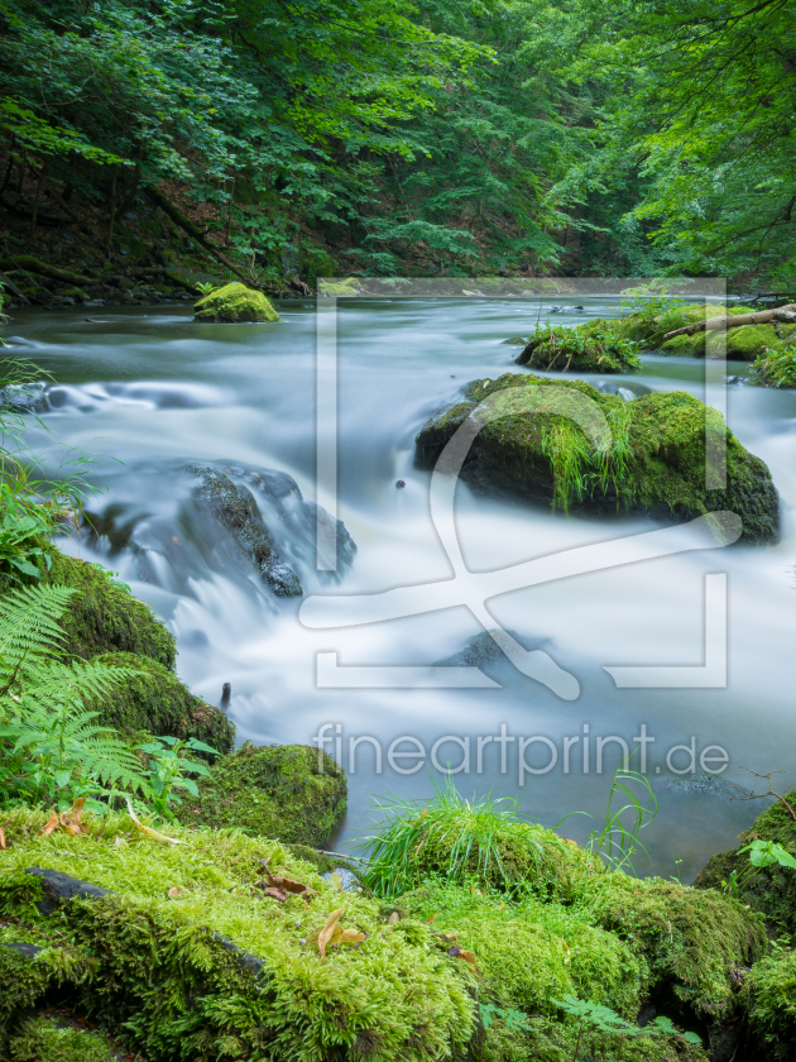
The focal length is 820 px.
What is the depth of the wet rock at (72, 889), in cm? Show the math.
Endpoints: (38, 911), (106, 889)
True span ≈ 11.7 cm
Span in the image = √((106 - 38)² + (911 - 889)²) = 71 px
Distance from the camera = focal length × true span / span in the image = 820 × 11.7 / 71 = 135.1 cm
